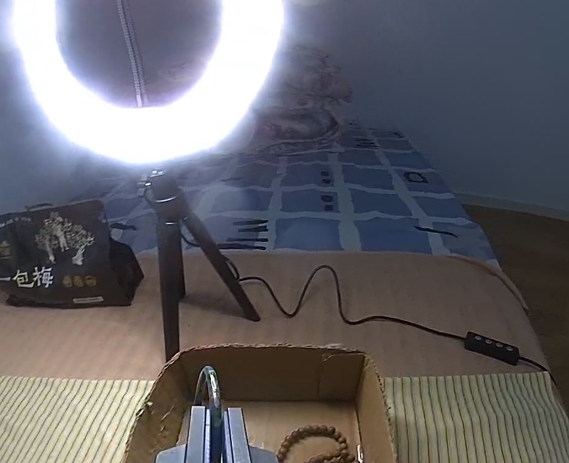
**Say how much deeper the spot at pixel (432, 173) sits than the spot at pixel (69, 328). Answer in cm. Answer in a sentence.**
The spot at pixel (432, 173) is 56.4 cm farther back.

**Say how much deeper the spot at pixel (384, 367) sits than the spot at pixel (176, 47). Answer in cm. Answer in a sentence.**
The spot at pixel (384, 367) is 10.3 cm farther back.

**Say how much deeper the spot at pixel (453, 129) sits than the spot at pixel (259, 136). Answer in cm. Answer in a sentence.**
The spot at pixel (453, 129) is 40.0 cm farther back.

**Quick one: depth of the spot at pixel (336, 266)? Answer in cm. Answer in a sentence.**
The spot at pixel (336, 266) sits about 53.5 cm away.

**what is distance between the spot at pixel (176, 47) and the spot at pixel (69, 328)
Answer in cm. Tell me briefly.**
About 37.2 cm apart.

